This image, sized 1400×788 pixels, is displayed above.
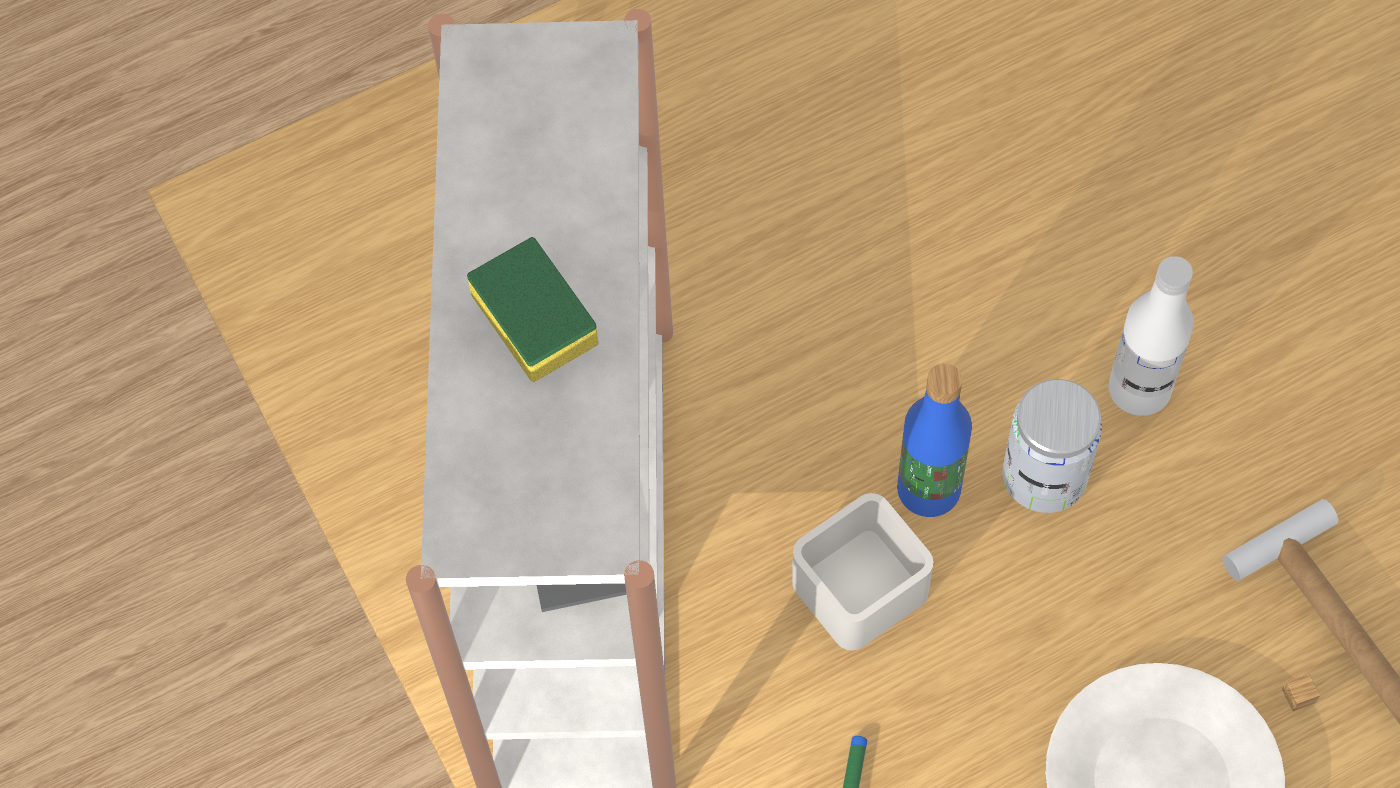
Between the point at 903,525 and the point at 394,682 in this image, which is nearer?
the point at 903,525

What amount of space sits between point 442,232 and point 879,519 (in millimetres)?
603

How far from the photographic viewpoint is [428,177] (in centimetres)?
254.2

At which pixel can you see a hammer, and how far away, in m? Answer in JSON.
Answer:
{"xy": [1318, 591], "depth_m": 2.303}

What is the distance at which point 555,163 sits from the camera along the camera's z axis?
1.925 m

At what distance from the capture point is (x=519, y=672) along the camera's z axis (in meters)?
2.113

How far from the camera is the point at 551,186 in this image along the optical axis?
1.916 metres

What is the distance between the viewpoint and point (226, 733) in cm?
308.2

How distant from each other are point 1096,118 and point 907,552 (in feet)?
1.738

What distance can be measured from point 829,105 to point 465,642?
0.848 metres

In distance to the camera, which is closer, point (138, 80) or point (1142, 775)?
point (1142, 775)

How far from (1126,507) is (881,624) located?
0.265 m

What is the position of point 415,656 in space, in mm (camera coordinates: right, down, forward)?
(-260, 240, 2322)

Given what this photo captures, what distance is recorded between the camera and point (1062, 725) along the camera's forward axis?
2256 mm

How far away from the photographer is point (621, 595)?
1.956m

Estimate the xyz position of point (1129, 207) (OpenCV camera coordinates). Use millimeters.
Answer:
(424, -184, 2509)

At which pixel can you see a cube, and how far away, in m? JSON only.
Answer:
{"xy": [1300, 692], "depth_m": 2.264}

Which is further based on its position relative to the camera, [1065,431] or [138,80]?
[138,80]

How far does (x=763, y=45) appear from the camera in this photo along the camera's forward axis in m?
2.601
